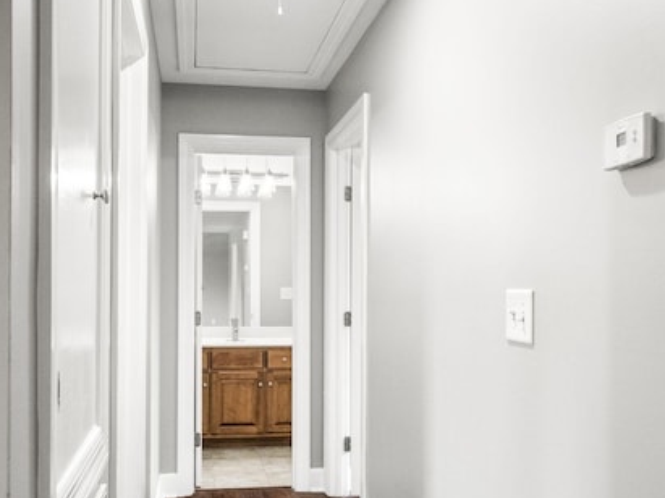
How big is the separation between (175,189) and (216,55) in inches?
32.7

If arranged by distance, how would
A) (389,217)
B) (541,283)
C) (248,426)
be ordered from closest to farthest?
(541,283) → (389,217) → (248,426)

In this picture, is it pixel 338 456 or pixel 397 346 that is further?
pixel 338 456

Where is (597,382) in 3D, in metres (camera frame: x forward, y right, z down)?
(1.37, 0.51, 0.26)

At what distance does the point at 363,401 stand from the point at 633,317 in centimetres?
202

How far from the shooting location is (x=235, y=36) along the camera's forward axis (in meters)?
3.13

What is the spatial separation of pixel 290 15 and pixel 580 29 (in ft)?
5.57

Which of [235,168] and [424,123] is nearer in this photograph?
[424,123]

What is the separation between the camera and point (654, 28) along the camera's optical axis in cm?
121

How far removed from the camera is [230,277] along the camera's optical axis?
578 centimetres

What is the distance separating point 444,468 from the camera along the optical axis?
2.17m

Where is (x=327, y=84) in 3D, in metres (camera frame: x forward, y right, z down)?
(3.92, -0.03, -0.91)

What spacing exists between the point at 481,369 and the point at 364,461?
1.38 m

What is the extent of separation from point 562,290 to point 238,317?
4371mm

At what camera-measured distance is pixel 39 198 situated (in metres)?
0.82

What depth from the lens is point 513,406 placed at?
1725 mm

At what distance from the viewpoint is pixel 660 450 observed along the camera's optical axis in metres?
1.18

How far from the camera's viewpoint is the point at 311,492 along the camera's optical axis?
3.95m

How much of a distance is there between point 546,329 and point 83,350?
100 centimetres

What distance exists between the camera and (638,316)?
1246 millimetres

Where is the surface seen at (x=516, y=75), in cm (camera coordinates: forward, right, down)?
(173, 45, -42)

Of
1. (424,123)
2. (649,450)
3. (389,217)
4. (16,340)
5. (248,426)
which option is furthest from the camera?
(248,426)

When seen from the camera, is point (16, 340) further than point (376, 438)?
No
